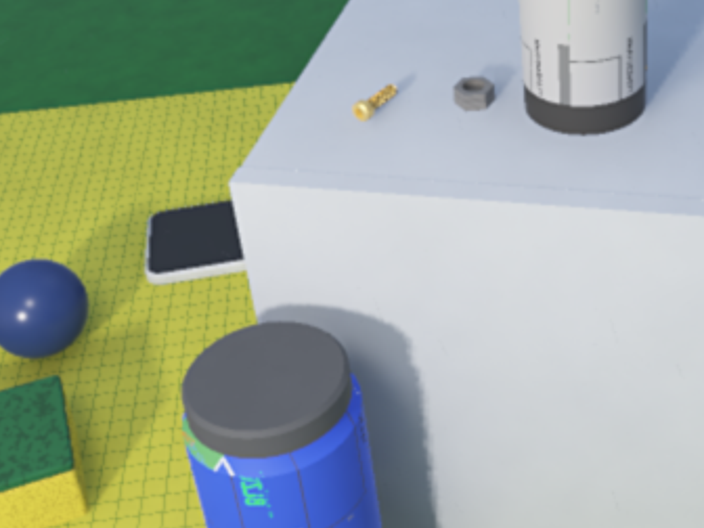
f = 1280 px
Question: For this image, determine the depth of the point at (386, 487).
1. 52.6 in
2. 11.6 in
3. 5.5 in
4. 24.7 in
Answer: 4

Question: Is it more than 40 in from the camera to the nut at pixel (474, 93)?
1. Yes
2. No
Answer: 2

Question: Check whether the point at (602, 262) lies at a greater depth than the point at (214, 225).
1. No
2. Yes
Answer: 1

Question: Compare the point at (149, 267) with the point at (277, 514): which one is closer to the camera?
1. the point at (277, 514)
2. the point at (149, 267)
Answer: 1

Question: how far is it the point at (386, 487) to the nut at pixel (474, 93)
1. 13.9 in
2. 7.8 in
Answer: 2

